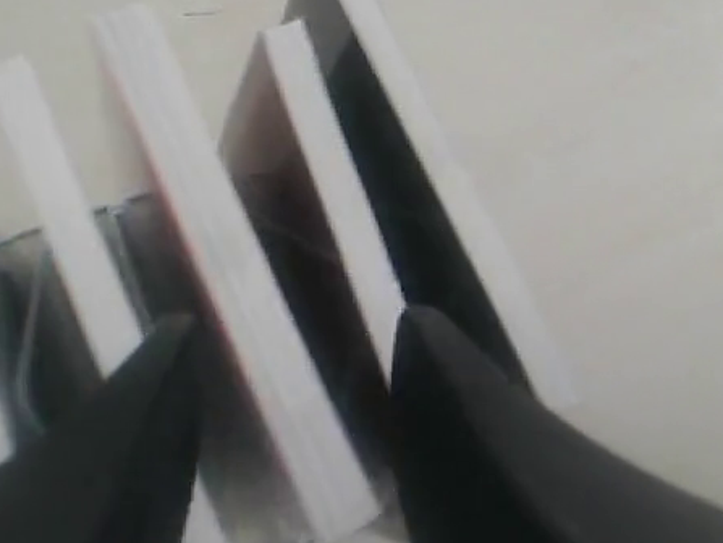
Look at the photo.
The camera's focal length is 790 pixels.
From this vantage point, how far off is the surface at (10, 180)? Reply in plain English.

39.0 centimetres from the camera.

Check: the surface at (419, 477) nearer than 6 centimetres to camera? Write 1 for yes and 0 for no.

0

Who is nearer to the camera, the surface at (649, 349) or the thicker pink-edged book seen at (238, 296)? Reply in plain English.

Should be the thicker pink-edged book seen at (238, 296).

Where along the depth axis is the surface at (105, 448), counting from the camera? Reply in plain English.

About 7.7 centimetres.

Distance from the thicker pink-edged book seen at (238, 296) to the surface at (89, 480)? Reply in plain English.

They're about 12.2 centimetres apart.

The surface at (455, 246) closer than the surface at (52, 487)? Write 1 for yes and 0 for no.

0

